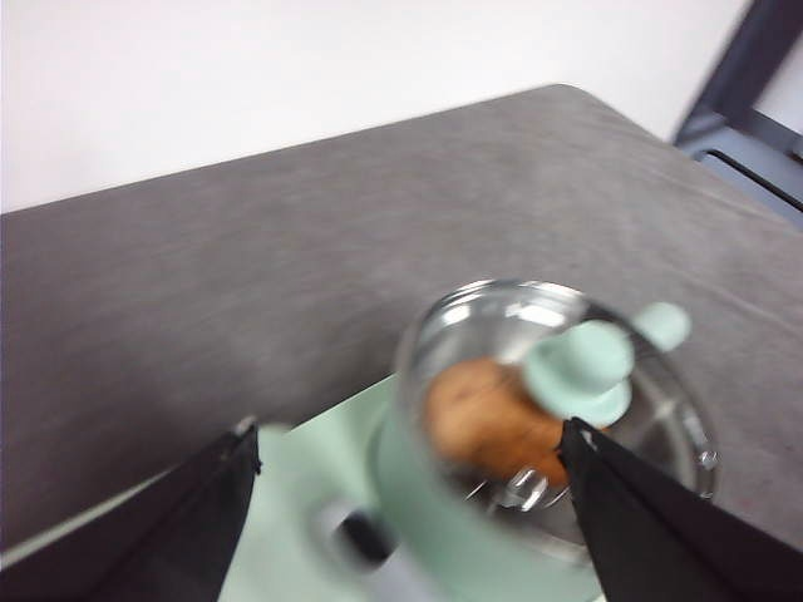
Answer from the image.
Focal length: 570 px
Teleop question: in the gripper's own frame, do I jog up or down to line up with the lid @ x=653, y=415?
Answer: Down.
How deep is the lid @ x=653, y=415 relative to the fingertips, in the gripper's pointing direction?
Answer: 16.7 cm forward.
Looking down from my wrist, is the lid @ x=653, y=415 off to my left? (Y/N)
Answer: N.
